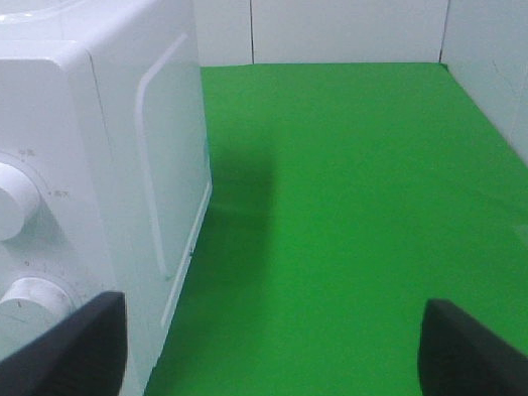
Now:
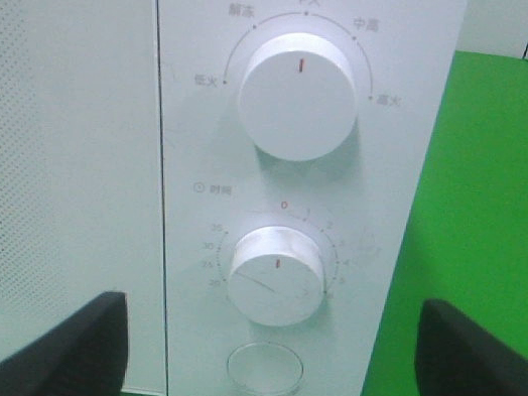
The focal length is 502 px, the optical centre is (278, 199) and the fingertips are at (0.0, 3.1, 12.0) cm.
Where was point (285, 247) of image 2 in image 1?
[25, 292]
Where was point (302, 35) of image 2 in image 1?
out of view
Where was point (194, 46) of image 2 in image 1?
out of view
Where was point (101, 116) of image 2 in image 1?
out of view
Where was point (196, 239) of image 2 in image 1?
out of view
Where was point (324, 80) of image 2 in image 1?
out of view
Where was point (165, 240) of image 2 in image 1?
out of view
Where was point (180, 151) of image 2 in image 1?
out of view
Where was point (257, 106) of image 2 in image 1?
out of view
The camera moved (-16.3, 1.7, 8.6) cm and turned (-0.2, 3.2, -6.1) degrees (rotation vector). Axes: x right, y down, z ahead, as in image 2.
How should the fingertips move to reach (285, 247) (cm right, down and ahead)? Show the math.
Match in image 1: (25, 292)
Lens distortion: small
Corrected for the turn = (25, 292) rotated by (0.2, -3.2, 6.1) degrees = (-20, 263)
Disparity in x = -20 - 285 = -305 px
Pixels from centre = -20 - 278 = -298 px
Depth = (focal length · move right - pixels from centre · move ahead) / disparity = (502 · (-16.3) - (-298) · 8.6) / (-305) = (-8182.6 - (-2562.8)) / (-305) = -5619.8 / (-305) = 18.4 cm
Right of the camera = (x - centre x) · depth / focal length = (285 - 278) · 18.4 / 502 = 0.3 cm
Down from the camera = (y - centre y) · depth / focal length = (247 - 199) · 18.4 / 502 = 1.8 cm
Offset = (right, down, depth) - fingertips = (0.3, 1.8, 18.4) - (0.0, 3.1, 12.0) = (0.3, -1.3, 6.4) cm
Is that point where the fingertips would close? no
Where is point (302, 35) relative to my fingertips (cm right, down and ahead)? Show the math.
Match in image 1: out of view, so can't triangulate
Depth by eye ≈ 15.8 cm
Right of the camera = (x - centre x) · depth / focal length = (302 - 278) · 15.8 / 502 = 0.8 cm
Down from the camera = (y - centre y) · depth / focal length = (35 - 199) · 15.8 / 502 = -5.2 cm
Offset = (right, down, depth) - fingertips = (0.8, -5.2, 15.8) - (0.0, 3.1, 12.0) = (0.8, -8.3, 3.8) cm
Is that point where the fingertips would close? no
